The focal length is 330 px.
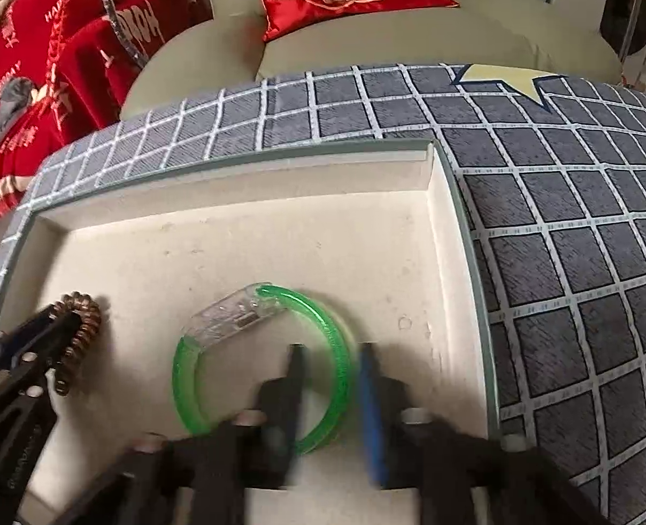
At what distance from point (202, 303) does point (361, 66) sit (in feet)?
0.75

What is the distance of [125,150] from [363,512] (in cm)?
31.6

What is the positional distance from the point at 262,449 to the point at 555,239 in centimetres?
16.8

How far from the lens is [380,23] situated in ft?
1.55

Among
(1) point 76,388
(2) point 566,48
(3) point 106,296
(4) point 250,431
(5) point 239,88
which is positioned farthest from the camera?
(2) point 566,48

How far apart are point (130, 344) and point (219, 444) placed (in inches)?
4.37

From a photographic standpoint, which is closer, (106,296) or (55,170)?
(106,296)

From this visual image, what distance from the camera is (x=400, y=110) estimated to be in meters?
0.21

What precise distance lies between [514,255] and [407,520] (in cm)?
13.0

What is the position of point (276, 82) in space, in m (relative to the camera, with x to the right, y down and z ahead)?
(-0.041, -0.155, 0.251)

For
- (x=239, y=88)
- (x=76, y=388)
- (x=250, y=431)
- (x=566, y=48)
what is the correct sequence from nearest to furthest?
(x=250, y=431) < (x=76, y=388) < (x=239, y=88) < (x=566, y=48)

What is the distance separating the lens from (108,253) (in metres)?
0.18

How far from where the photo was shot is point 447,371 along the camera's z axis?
0.12 meters

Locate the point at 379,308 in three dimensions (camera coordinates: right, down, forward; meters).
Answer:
(0.024, 0.020, 0.140)

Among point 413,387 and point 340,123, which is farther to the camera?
point 340,123

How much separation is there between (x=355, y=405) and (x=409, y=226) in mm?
88

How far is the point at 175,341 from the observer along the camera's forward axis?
0.14m

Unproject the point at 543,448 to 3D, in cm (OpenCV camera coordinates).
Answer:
(9.3, 7.8, 9.8)

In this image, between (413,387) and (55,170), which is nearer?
(413,387)

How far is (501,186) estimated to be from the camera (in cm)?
16.4

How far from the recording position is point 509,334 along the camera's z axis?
0.13 m

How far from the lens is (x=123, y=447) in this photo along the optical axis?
0.397 feet

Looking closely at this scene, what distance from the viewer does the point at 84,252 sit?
0.19 metres
